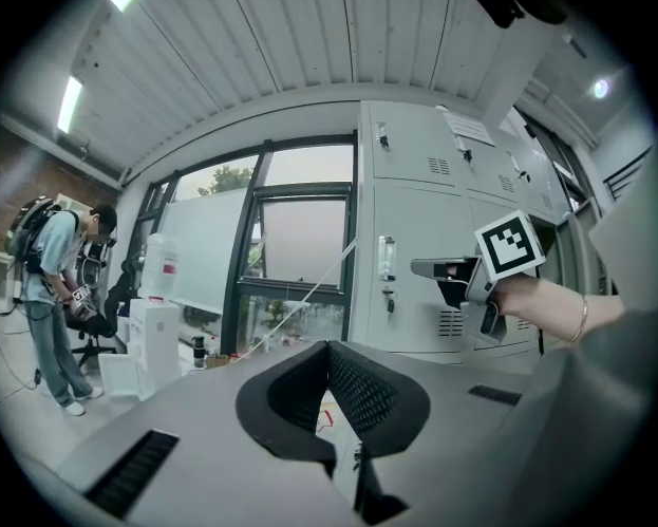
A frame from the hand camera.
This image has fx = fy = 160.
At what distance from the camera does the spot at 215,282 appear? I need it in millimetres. 1377 mm
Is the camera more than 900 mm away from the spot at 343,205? Yes
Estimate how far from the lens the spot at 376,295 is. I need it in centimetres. 36.5 cm
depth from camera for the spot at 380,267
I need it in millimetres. 375 mm
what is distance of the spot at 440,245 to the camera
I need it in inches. 14.3 in
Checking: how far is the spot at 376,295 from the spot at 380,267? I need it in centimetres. 6.7 cm
